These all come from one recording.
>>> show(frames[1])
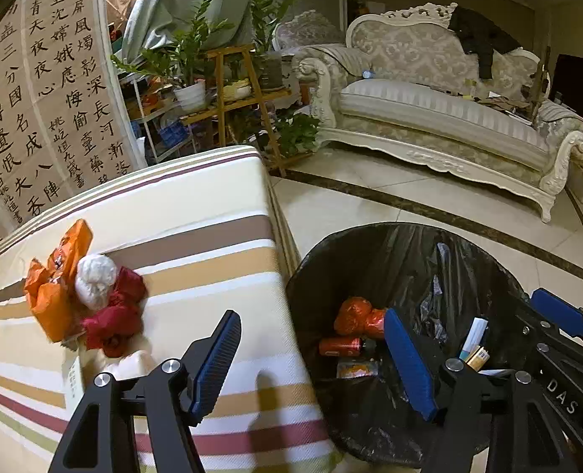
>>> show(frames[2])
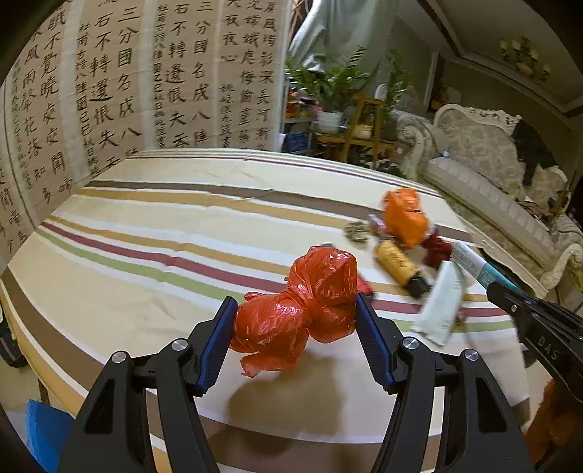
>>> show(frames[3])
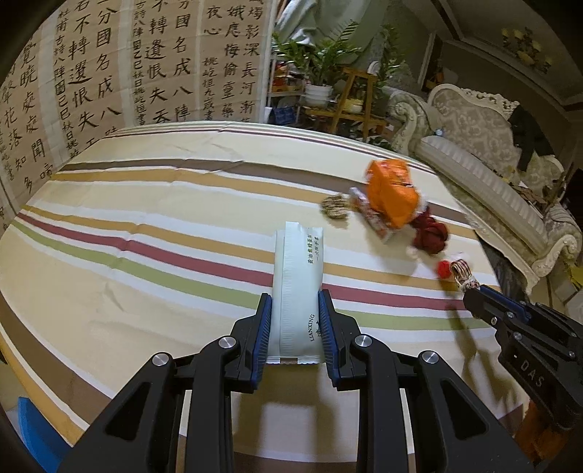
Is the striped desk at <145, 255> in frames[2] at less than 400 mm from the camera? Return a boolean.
True
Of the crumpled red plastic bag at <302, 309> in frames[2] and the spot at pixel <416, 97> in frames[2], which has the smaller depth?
crumpled red plastic bag at <302, 309> in frames[2]
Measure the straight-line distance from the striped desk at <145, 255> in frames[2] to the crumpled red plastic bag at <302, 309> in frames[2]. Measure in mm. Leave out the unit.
187
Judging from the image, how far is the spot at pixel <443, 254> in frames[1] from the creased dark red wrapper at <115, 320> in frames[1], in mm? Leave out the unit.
336
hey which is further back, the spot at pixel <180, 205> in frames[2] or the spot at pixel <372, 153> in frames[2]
spot at pixel <372, 153> in frames[2]
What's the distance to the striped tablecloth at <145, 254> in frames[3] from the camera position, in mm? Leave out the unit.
158
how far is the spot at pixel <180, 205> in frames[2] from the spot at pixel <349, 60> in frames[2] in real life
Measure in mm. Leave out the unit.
1328
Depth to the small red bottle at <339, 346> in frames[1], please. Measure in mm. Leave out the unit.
278
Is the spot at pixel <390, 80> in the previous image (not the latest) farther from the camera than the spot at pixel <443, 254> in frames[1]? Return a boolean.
True
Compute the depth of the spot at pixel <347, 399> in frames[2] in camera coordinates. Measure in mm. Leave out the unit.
123
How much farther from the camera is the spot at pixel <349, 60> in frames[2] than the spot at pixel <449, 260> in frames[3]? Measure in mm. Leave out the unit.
782
